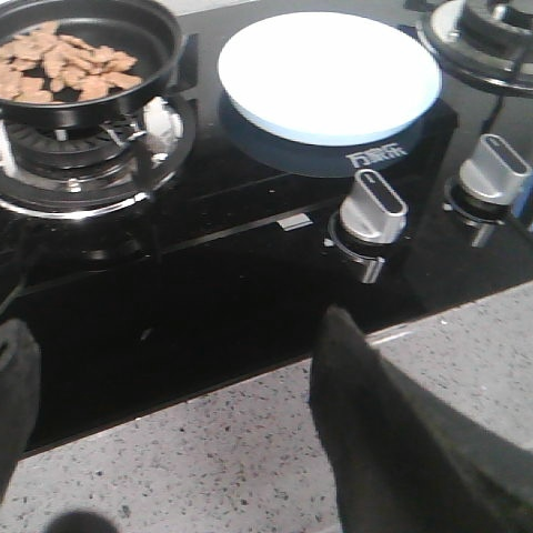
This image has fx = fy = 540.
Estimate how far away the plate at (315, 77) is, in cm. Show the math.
Actual size ≈ 18.6 cm
Opposite edges: (220, 78), (441, 78)
Apparent size = 441 - 220 = 221 px
Depth = focal length · actual size / apparent size = 540 · 18.6 / 221 = 45.4 cm
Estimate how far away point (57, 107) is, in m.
0.335
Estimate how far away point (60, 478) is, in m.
0.281
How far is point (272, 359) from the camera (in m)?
0.319
